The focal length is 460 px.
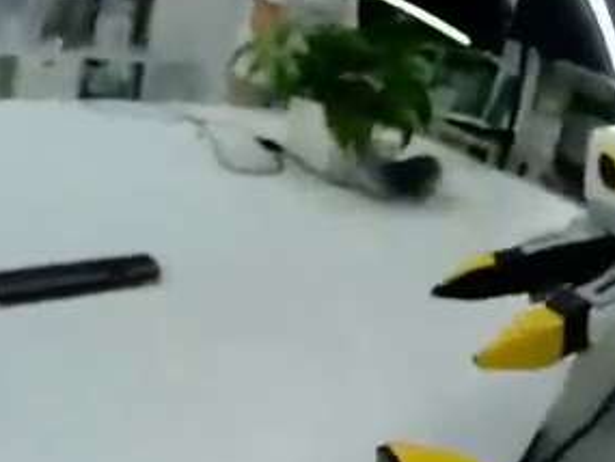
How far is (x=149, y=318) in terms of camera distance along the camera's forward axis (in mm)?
332

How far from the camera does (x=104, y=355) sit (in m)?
0.278

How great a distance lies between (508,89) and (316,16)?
3.149 ft

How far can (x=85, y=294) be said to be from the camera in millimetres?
331

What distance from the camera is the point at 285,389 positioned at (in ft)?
1.002

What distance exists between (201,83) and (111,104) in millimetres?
2285

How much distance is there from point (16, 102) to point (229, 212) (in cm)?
69.2

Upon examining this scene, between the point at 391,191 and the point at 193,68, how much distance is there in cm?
282.6

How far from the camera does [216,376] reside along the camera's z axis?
297 mm

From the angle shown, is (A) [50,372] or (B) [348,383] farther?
(B) [348,383]

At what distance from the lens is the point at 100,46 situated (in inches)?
130.47

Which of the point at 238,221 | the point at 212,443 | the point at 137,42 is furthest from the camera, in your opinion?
the point at 137,42

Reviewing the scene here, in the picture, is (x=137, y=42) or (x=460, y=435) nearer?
(x=460, y=435)

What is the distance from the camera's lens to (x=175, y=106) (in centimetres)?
120.2

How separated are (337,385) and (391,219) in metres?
0.437

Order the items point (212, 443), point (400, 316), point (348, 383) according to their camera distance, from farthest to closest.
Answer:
point (400, 316) > point (348, 383) > point (212, 443)

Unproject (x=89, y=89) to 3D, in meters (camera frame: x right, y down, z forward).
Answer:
(-1.468, -0.989, 2.788)

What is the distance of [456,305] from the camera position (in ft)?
1.644

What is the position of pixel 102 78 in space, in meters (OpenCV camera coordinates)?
(-1.403, -1.084, 2.855)

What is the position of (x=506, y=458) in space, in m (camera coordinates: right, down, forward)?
(0.156, 0.162, 0.285)

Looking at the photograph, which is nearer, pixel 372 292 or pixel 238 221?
pixel 372 292

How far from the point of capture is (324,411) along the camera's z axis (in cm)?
29.4

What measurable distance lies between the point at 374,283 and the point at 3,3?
3978 millimetres
